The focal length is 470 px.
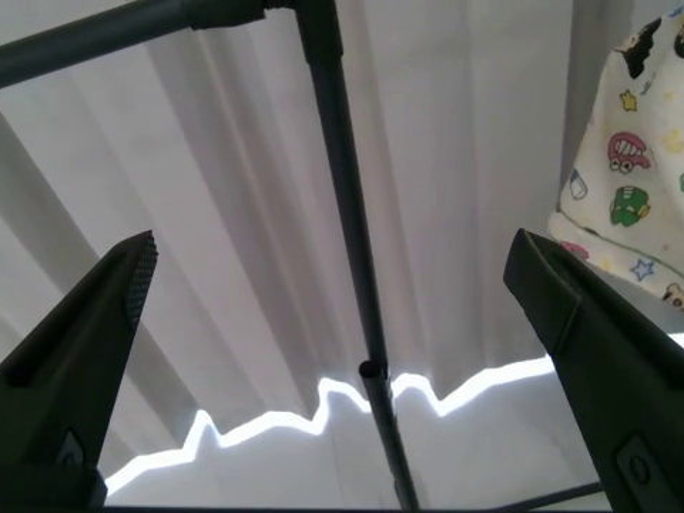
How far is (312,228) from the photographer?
887 millimetres

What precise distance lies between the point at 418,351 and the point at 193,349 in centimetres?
53.0

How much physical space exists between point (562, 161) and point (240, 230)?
60.3cm

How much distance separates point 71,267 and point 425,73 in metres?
0.70

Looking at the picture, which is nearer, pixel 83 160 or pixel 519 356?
pixel 83 160

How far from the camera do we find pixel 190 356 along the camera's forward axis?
1008 mm

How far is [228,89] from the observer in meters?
0.70

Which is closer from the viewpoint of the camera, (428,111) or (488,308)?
(428,111)

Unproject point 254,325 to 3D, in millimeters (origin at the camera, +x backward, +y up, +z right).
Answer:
(-980, -149, -191)

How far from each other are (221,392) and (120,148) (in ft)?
2.12

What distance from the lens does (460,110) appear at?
31.34 inches

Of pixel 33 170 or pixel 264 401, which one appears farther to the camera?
pixel 264 401

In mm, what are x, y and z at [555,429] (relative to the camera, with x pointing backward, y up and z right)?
(-1113, -400, 486)

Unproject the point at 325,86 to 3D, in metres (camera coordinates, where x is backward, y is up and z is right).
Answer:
(-0.249, 0.091, -0.010)

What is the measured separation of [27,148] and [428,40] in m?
0.64

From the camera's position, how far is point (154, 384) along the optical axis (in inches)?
41.03

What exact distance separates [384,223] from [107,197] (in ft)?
1.65

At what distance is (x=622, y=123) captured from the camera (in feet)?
1.68

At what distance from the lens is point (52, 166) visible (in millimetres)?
693

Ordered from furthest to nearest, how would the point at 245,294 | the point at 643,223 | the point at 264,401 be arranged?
the point at 264,401 > the point at 245,294 > the point at 643,223

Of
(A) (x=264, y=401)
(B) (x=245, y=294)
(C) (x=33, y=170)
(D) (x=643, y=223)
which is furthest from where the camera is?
(A) (x=264, y=401)

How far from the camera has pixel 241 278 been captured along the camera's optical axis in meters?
0.90

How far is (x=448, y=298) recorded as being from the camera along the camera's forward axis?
1.05 metres
